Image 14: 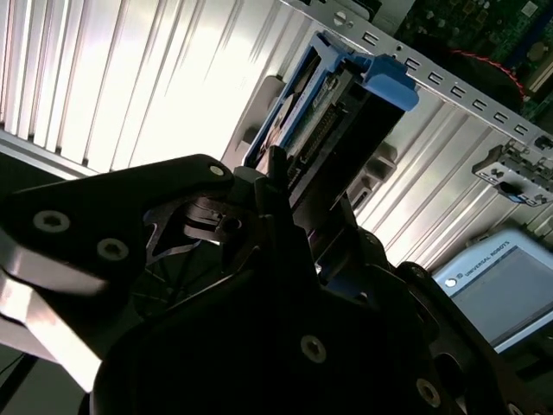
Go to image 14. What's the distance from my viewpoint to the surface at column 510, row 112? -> 270 millimetres
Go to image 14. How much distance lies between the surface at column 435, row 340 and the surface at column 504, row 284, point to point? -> 550 millimetres
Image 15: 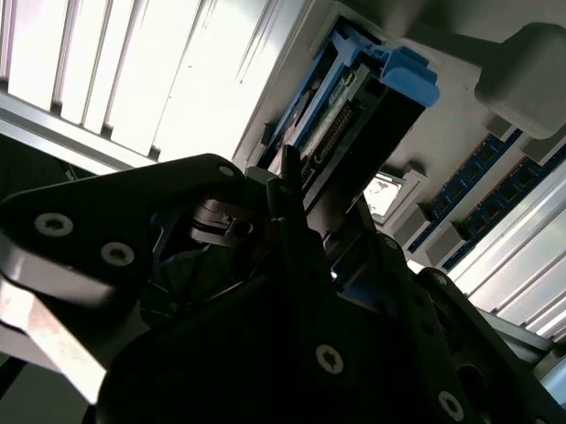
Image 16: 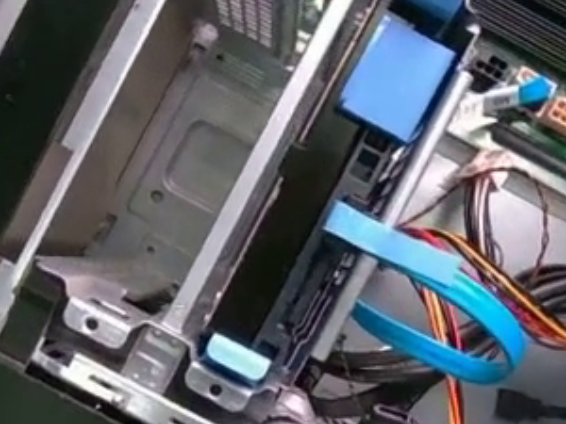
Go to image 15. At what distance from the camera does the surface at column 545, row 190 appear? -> 293 millimetres
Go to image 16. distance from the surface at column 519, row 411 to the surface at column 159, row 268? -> 179 millimetres
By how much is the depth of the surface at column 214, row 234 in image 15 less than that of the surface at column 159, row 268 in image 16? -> 234 millimetres
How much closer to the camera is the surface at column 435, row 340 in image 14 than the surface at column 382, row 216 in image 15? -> 188 millimetres
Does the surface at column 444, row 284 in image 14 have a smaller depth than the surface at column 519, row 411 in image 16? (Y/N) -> N
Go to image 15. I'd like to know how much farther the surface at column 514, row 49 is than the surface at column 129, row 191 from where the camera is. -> 30 millimetres
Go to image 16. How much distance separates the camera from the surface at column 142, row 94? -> 306 millimetres
